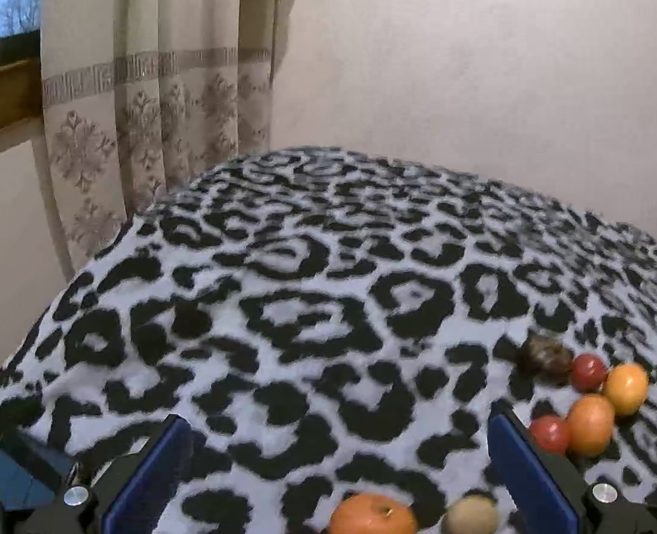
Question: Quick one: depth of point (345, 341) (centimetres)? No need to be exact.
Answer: approximately 25 centimeters

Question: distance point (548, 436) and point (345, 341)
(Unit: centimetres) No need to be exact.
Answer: approximately 15 centimeters

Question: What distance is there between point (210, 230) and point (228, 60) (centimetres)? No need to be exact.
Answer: approximately 71 centimeters

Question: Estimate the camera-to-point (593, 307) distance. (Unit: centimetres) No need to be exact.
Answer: approximately 29 centimeters

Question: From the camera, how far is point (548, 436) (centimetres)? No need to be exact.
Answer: approximately 17 centimeters

